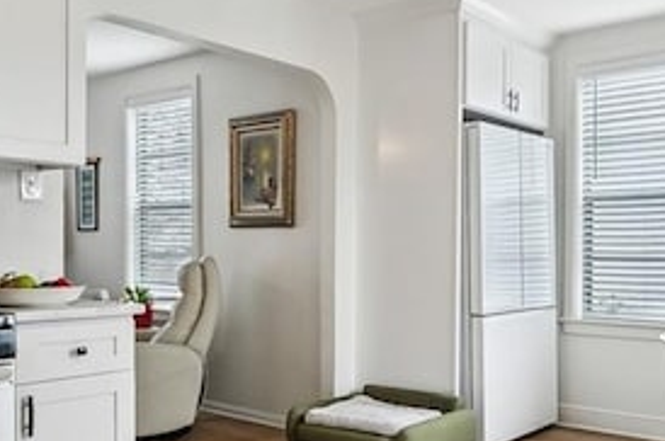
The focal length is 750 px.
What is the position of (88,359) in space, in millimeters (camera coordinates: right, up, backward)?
(-793, -473, -2622)

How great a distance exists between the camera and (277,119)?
514 centimetres

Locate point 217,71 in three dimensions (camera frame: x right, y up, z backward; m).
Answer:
(-0.79, 1.06, -5.65)

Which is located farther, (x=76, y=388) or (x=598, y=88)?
(x=598, y=88)

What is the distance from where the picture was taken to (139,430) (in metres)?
4.45

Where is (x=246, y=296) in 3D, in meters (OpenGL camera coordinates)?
(-0.57, -0.55, -5.39)

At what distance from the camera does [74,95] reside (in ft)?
9.47

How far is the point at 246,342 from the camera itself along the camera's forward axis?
537 cm

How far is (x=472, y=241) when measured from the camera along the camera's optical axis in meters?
4.11

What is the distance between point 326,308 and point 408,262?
0.58m

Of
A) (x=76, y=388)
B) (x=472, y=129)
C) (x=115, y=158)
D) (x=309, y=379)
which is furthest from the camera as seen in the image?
(x=115, y=158)

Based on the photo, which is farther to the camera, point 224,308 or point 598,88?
point 224,308

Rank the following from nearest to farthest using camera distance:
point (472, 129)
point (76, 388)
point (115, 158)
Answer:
1. point (76, 388)
2. point (472, 129)
3. point (115, 158)

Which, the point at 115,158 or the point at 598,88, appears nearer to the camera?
the point at 598,88

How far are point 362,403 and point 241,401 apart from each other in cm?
147

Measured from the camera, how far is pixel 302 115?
5.06 metres

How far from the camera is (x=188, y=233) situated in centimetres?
586

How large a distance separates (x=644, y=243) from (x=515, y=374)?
3.79ft

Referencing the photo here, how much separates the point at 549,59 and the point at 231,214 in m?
2.44

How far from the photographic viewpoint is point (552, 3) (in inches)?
166

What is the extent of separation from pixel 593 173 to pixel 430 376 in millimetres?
1731

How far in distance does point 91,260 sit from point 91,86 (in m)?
1.44

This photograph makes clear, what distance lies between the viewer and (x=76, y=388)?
102 inches
